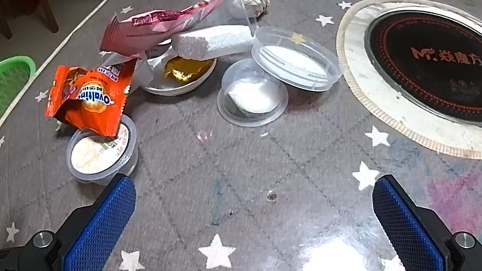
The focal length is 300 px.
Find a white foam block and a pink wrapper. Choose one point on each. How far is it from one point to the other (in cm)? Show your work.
White foam block: pixel (213, 41), depth ≈ 24.9 cm
Pink wrapper: pixel (161, 19), depth ≈ 24.3 cm
Offset in the image plane ≈ 5.0 cm
Depth offset = 24.9 - 24.3 = 0.6 cm
Straight-line distance = √(offset in the image plane² + depth offset²) = √(5.0² + 0.6²) = 5.0 cm
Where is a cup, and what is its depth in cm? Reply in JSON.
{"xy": [101, 155], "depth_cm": 20.8}
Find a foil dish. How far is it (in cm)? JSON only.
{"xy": [180, 74], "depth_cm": 28.4}
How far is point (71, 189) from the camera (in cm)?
22.3
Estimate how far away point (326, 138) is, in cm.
24.9
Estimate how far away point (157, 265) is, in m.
0.178
